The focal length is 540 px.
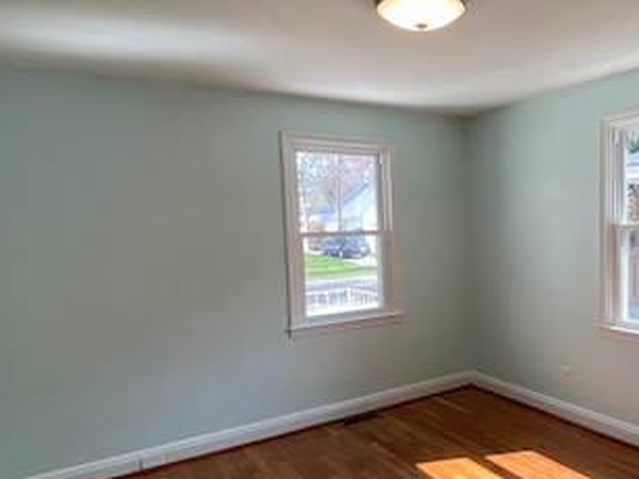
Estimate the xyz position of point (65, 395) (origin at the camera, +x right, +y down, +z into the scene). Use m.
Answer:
(-1.37, 0.90, 3.49)

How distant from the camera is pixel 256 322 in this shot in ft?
12.8

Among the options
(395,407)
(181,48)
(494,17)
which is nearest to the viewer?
(494,17)

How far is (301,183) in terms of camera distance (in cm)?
408

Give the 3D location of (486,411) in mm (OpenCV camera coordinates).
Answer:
(1317, 1343, 3972)

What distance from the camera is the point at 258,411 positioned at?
3920 mm

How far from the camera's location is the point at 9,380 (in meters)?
3.38

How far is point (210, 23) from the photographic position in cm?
263

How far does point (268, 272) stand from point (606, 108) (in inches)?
99.8

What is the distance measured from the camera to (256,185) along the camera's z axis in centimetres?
390

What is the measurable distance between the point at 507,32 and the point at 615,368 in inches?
88.5

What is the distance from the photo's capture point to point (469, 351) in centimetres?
468

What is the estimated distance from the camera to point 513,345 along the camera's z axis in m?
4.17

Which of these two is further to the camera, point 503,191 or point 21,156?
point 503,191

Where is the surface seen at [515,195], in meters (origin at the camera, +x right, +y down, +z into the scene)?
(1.57, -0.35, 4.05)

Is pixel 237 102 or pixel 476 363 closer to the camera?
pixel 237 102

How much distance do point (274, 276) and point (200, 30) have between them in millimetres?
1749

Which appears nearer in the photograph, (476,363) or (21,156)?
(21,156)

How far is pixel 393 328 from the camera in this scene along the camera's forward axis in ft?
14.3

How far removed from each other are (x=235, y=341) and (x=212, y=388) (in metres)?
0.34

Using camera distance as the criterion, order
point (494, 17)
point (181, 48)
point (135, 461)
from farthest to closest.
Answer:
point (135, 461) > point (181, 48) > point (494, 17)

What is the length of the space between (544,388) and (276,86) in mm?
2912

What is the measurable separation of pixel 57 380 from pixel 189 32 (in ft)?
6.86
